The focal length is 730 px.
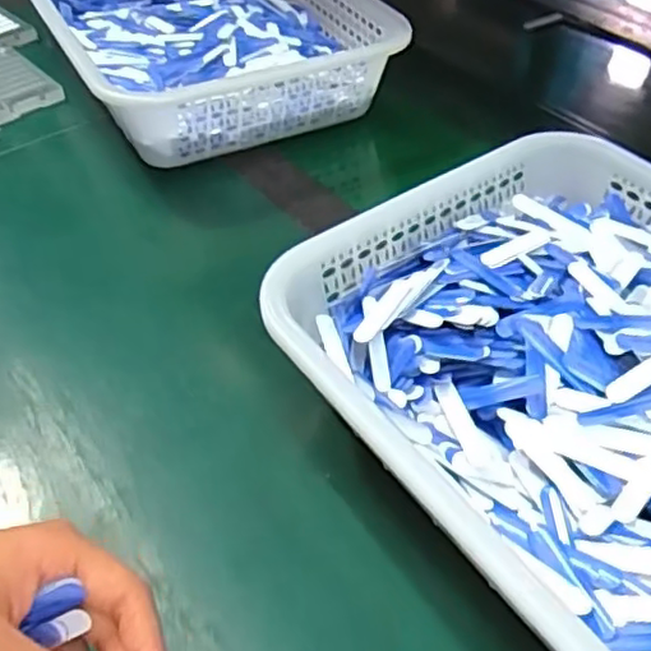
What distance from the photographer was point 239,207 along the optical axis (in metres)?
0.554

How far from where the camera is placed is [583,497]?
33.8cm

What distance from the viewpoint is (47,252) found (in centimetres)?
52.3

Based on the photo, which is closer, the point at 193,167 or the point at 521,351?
the point at 521,351

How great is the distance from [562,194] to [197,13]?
392 millimetres

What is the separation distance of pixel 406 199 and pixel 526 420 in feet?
0.479

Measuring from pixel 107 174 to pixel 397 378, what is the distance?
1.087 ft

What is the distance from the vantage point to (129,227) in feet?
1.772

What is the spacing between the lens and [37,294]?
497mm

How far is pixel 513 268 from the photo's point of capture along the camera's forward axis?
16.10 inches

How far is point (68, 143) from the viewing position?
0.614 metres

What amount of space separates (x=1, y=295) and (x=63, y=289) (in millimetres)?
39

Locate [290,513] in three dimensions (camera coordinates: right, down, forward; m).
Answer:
(-0.018, 0.097, 0.397)

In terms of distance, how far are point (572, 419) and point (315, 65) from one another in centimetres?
33.6

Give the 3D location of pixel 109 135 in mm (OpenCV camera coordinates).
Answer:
(-186, -167, 623)

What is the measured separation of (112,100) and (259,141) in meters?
0.131

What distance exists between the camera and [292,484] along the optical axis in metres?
0.404

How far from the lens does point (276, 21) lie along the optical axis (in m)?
0.647

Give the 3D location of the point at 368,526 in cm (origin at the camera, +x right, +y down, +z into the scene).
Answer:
(2.2, 10.0, 38.3)
